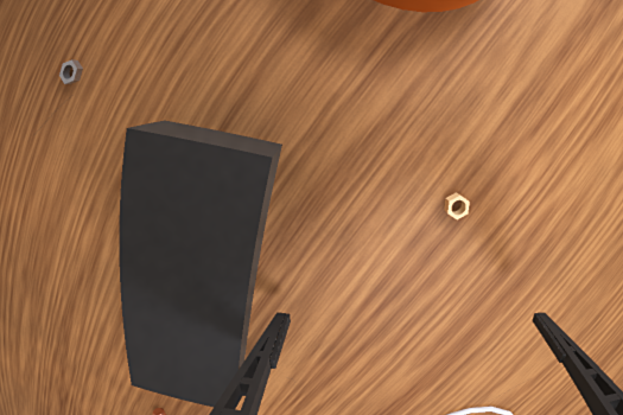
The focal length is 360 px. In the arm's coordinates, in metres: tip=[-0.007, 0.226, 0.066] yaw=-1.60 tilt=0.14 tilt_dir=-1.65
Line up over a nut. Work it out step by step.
Nut: pixel (461, 210)
Going straight down, the gripper lands at: (405, 294)
Error right in the picture ~ 0.022 m
Error up in the picture ~ 0.043 m
Picture right, in the arm's axes = (cos(yaw), sin(yaw)) = (cos(-1.60), sin(-1.60)) = (-0.029, -1.000)
Picture up, in the arm's axes = (-sin(yaw), cos(yaw)) = (1.000, -0.029)
Move = error right * picture right + error up * picture up = 0.022 * (-0.029, -1.000) + 0.043 * (1.000, -0.029) = (0.042, -0.023) m
New position = tip + move = (-0.007, 0.226) + (0.042, -0.023) = (0.035, 0.203) m
Length of the move = sqrt(0.042**2 + (-0.023)**2) = 0.048 m
Lined up to begin with (within 0.02 m)? 0.048 >= 0.02, so no
